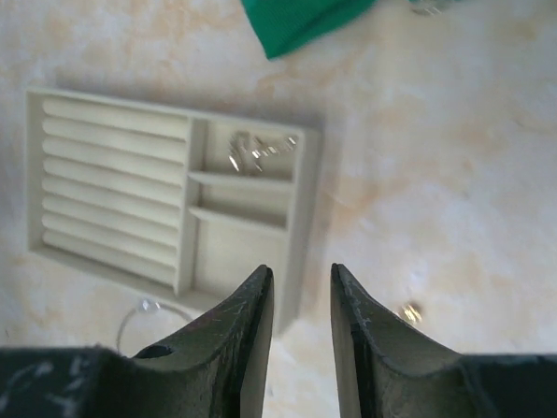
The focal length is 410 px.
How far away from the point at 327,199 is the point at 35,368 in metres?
0.23

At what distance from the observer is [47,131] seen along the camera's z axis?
1.078ft

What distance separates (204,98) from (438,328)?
0.21 metres

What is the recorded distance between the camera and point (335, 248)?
0.848ft

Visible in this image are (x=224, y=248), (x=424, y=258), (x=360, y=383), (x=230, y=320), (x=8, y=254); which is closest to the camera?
(x=360, y=383)

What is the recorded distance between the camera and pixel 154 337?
1.102 feet

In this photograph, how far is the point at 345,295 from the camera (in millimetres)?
109

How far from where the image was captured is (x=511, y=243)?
0.700ft

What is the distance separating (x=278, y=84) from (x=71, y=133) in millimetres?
169

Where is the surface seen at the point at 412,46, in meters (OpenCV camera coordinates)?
(0.075, -0.091, 0.222)

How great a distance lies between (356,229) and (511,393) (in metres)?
0.22

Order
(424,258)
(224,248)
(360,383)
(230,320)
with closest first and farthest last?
(360,383), (230,320), (424,258), (224,248)

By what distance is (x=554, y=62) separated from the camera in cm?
19.3

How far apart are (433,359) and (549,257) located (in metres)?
0.19

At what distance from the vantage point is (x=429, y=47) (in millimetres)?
218

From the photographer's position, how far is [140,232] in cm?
30.4

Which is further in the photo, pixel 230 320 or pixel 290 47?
pixel 290 47

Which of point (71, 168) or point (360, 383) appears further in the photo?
point (71, 168)

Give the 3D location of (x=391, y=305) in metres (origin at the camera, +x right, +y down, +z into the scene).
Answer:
(0.071, 0.061, 0.248)

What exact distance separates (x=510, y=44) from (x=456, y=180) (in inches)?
2.95

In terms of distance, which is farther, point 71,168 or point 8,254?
point 8,254

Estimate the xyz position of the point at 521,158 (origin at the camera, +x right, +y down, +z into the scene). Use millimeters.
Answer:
(131, -27, 206)

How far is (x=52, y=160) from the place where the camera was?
33.2 cm
